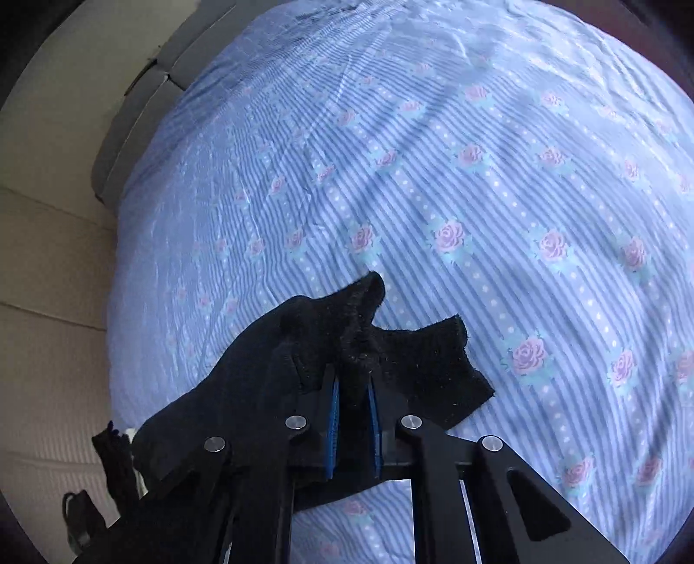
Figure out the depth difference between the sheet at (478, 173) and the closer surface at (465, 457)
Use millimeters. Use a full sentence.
The front-to-back separation from the surface at (465, 457) back to the sheet at (478, 173) is 93mm.
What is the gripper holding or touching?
black fabric
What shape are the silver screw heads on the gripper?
round
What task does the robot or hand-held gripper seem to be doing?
handling laundry
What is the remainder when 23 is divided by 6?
5
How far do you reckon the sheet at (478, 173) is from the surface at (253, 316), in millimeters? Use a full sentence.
The Euclidean distance from the sheet at (478, 173) to the surface at (253, 316) measures 222mm.
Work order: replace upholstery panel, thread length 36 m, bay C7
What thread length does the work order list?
36 m
